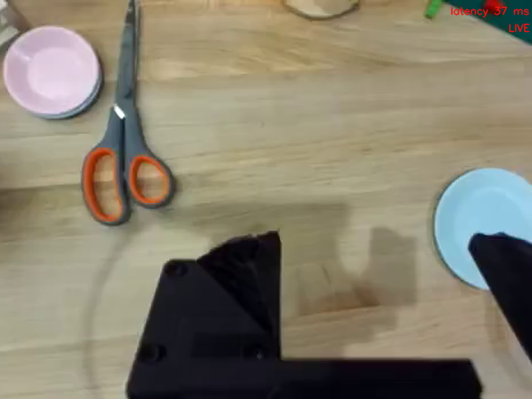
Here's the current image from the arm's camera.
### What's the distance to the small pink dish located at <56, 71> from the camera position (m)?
0.375

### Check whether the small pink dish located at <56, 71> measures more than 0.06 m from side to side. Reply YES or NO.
YES.

